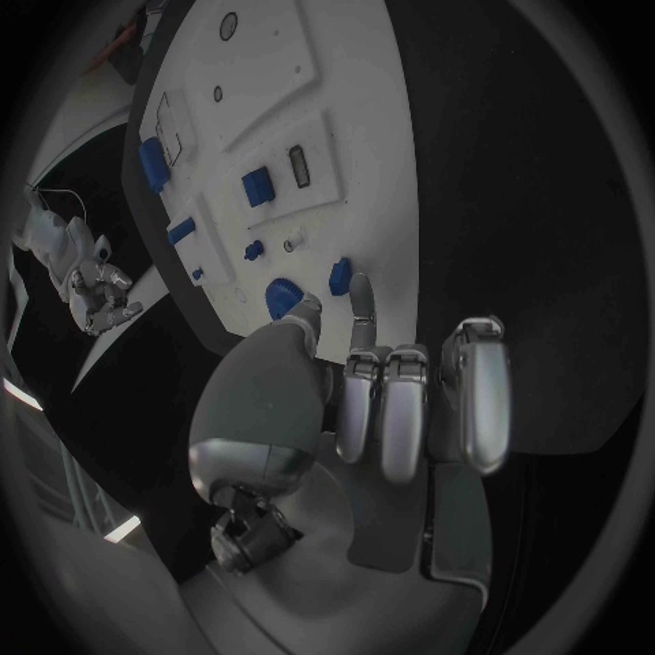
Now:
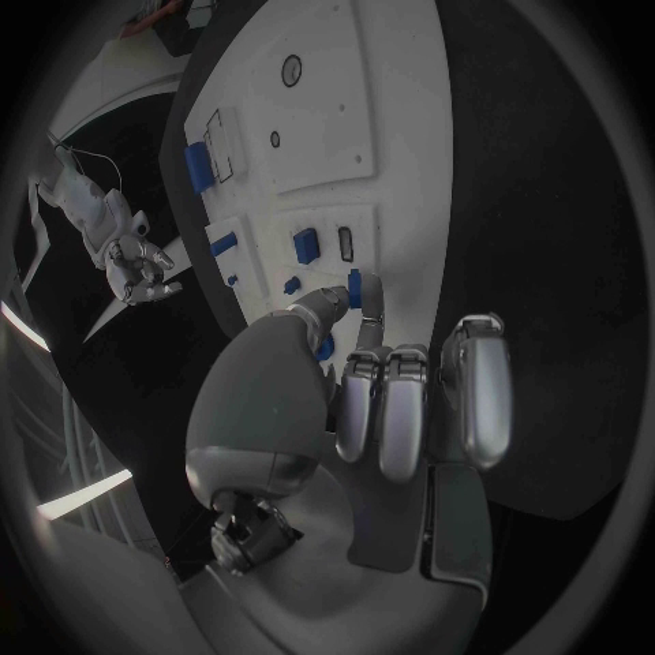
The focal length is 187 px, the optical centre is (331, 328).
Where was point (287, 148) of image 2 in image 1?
[229, 96]
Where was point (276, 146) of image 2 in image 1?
[219, 100]
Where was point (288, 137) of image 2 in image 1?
[230, 86]
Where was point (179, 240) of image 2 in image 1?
[153, 269]
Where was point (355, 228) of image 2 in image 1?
[306, 141]
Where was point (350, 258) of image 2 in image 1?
[306, 182]
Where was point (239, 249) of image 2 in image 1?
[199, 234]
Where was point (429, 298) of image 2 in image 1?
[405, 197]
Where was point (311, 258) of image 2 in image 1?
[265, 199]
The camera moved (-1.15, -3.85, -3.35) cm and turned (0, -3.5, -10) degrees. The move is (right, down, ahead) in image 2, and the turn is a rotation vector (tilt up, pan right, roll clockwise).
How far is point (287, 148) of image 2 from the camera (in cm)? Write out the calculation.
In image 1: (229, 96)
Lens distortion: too large to triangulate
Estimated depth ≈ 12.7 cm
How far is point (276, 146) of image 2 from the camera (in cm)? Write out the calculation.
In image 1: (219, 100)
Lens distortion: too large to triangulate
Estimated depth ≈ 13.2 cm
